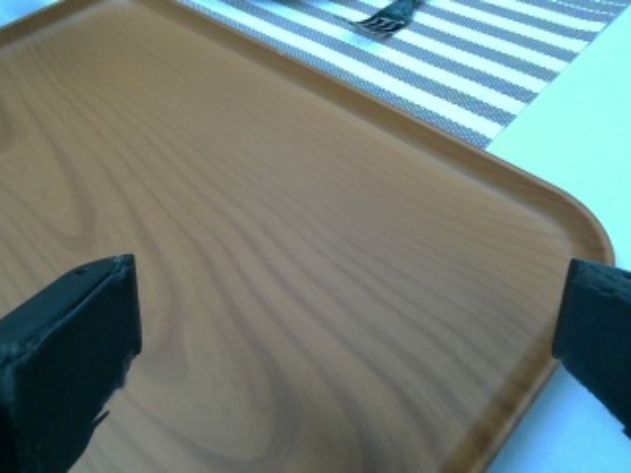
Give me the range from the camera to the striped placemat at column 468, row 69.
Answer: approx. 240 millimetres
